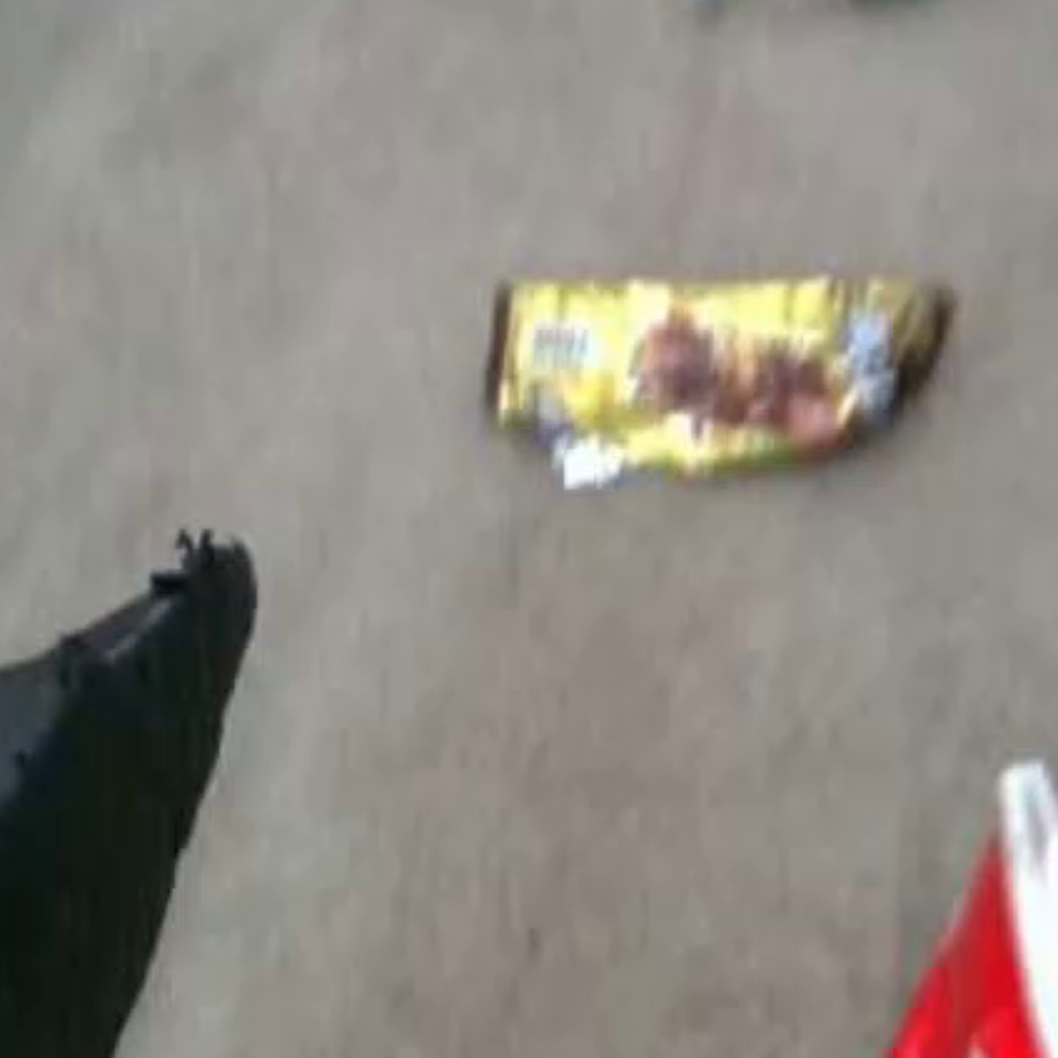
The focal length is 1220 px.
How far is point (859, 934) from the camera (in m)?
0.405
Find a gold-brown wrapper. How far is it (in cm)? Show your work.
Position in the image: (692, 380)
Endpoints: (490, 383), (921, 379)
Span in the image = √((921 − 490)² + (383 − 379)²) = 431 px
Physical span ≈ 18.9 cm
Depth = focal length × physical span / span in the image = 1220 × 18.9 / 431 = 53.5 cm
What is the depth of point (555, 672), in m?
0.477
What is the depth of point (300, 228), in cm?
65.6
